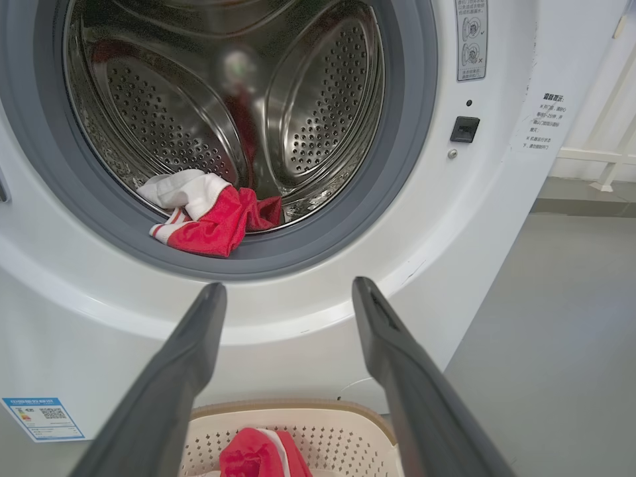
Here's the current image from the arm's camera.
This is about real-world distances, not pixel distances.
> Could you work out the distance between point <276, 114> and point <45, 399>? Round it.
0.50 m.
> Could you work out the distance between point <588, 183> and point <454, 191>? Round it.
1.50 m.
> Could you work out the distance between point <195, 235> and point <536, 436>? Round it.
0.59 m.
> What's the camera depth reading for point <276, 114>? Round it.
0.53 m.
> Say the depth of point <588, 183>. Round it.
1.40 m.
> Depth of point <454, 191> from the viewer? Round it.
0.31 m.
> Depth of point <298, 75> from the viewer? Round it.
0.49 m.
